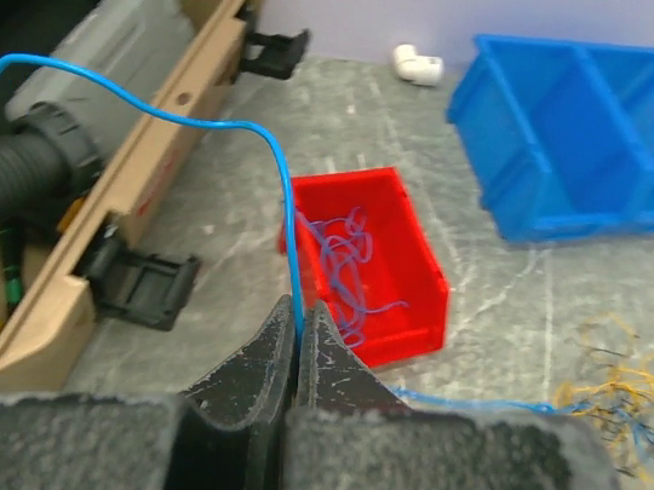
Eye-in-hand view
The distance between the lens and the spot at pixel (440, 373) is 51.6 cm.
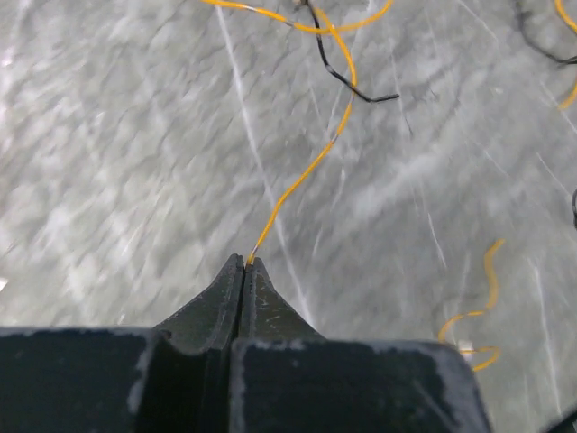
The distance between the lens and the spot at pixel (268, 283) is 11.2 cm.
